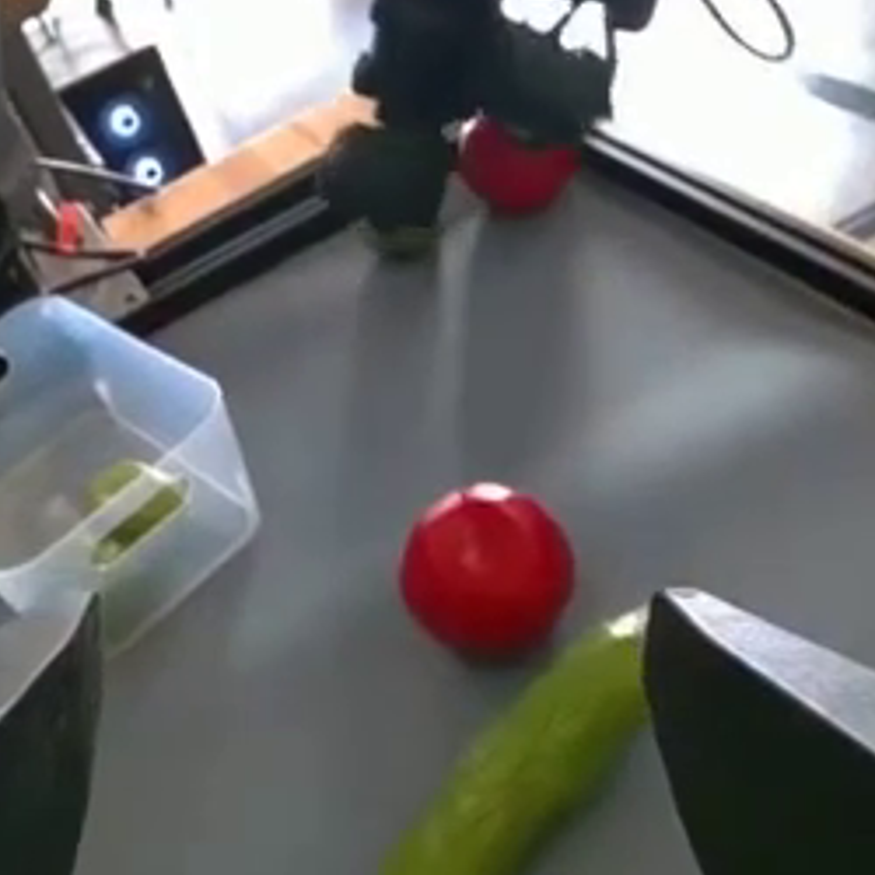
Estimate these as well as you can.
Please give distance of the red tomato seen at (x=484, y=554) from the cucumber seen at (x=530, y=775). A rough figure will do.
0.09 m.

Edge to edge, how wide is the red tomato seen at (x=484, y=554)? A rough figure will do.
0.07 m.

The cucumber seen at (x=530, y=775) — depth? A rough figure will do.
0.39 m.

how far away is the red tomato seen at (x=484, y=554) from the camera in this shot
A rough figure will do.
0.45 m.

